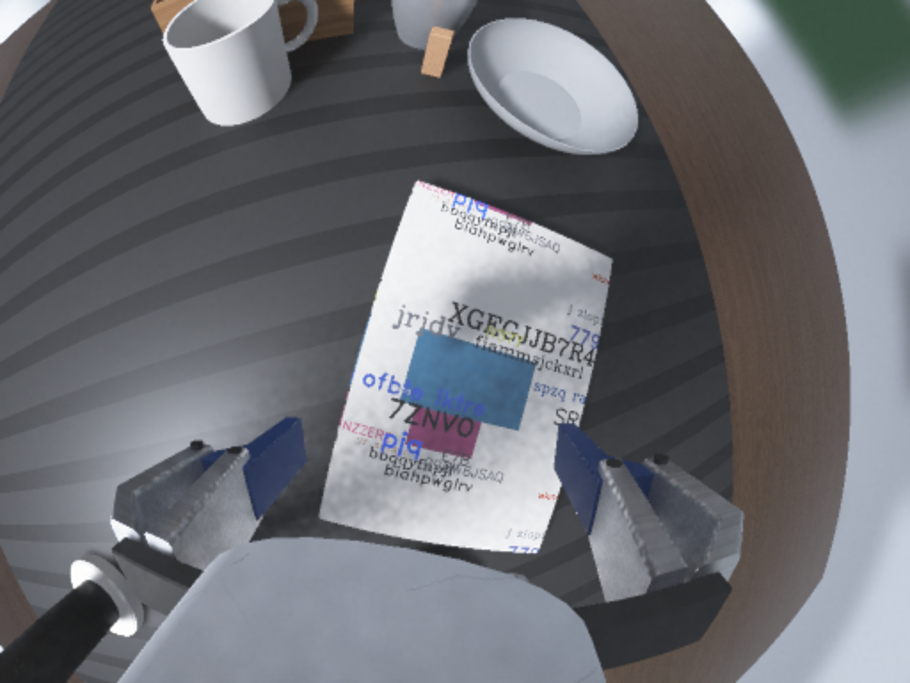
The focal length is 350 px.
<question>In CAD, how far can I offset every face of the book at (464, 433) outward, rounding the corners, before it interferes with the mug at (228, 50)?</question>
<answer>Approx. 6.1 in</answer>
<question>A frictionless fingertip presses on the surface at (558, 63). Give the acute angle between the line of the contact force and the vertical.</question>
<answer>Approx. 39 degrees</answer>
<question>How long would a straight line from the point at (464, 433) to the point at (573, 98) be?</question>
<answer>Approx. 13.3 in</answer>
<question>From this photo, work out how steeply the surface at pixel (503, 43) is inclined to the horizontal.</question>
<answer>Approx. 46 degrees</answer>
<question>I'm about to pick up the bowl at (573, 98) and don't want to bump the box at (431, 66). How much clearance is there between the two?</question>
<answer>Approx. 0.6 in</answer>
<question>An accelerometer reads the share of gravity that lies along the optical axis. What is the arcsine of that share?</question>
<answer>Approx. 77 degrees</answer>
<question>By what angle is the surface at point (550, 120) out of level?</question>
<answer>Approx. 0 degrees</answer>
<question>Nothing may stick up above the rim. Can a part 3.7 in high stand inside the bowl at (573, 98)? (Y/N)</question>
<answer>N</answer>
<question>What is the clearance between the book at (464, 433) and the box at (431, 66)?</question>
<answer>Approx. 5.2 in</answer>
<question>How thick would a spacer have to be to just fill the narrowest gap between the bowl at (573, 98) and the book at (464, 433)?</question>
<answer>Approx. 2.6 in</answer>
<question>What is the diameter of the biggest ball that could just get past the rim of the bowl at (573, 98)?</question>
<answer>Approx. 6.5 in</answer>
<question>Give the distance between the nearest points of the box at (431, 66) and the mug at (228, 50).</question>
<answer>Approx. 4.0 in</answer>
